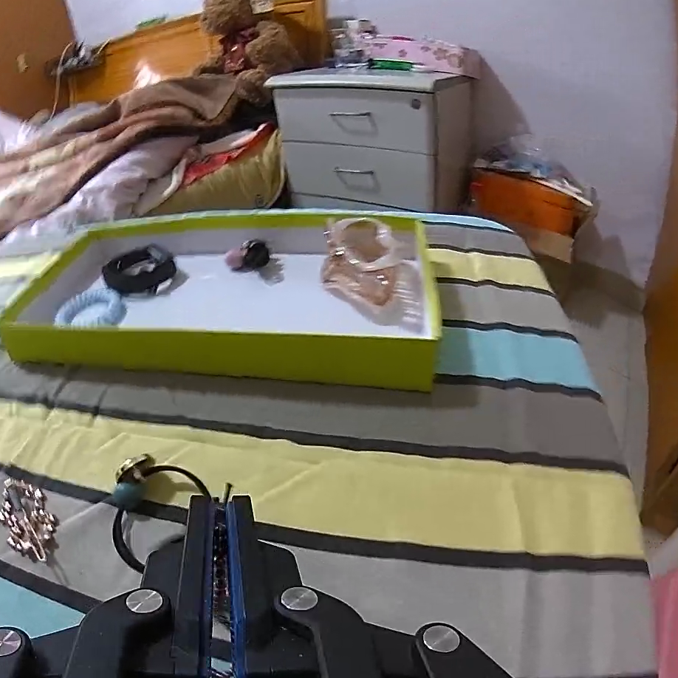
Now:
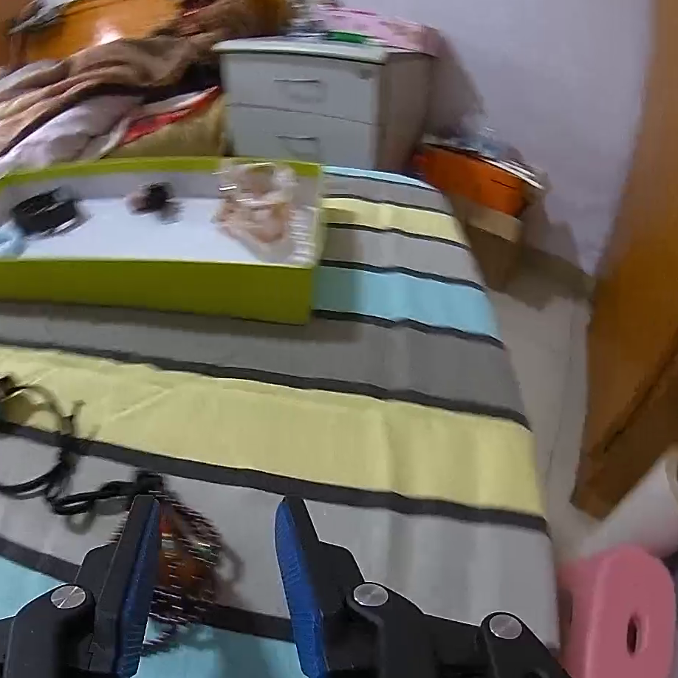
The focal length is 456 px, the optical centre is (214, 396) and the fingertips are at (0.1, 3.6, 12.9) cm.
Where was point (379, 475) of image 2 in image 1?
[513, 537]
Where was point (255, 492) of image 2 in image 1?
[410, 564]
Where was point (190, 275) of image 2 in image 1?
[324, 349]
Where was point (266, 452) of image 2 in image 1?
[415, 524]
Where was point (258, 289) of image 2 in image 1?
[385, 359]
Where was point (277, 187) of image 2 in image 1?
[384, 247]
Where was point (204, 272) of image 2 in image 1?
[333, 345]
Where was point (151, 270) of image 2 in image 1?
[284, 344]
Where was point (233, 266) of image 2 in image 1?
[363, 339]
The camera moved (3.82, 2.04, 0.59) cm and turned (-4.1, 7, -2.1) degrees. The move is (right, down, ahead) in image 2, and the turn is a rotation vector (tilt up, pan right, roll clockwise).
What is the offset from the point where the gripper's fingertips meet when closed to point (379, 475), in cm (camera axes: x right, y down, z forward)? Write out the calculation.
Match in image 1: (513, 537)
Lens distortion: too large to triangulate
Estimated depth ≈ 16.1 cm
Right of the camera ≈ 6.2 cm
Down from the camera ≈ 2.9 cm
From the fingertips = (right, down, depth) - fingertips = (6.2, 2.9, 16.1) - (0.1, 3.6, 12.9) = (6.1, -0.7, 3.2) cm
Between the fingers? no
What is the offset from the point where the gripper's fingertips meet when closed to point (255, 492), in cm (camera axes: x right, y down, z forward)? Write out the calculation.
Match in image 1: (410, 564)
Lens distortion: too large to triangulate
Estimated depth ≈ 16.1 cm
Right of the camera = (x - centre x) * depth / focal length = (255 - 214) * 16.1 / 456 = 1.4 cm
Down from the camera = (y - centre y) * depth / focal length = (492 - 396) * 16.1 / 456 = 3.4 cm
From the fingertips = (right, down, depth) - fingertips = (1.4, 3.4, 16.1) - (0.1, 3.6, 12.9) = (1.3, -0.2, 3.2) cm
Between the fingers? no
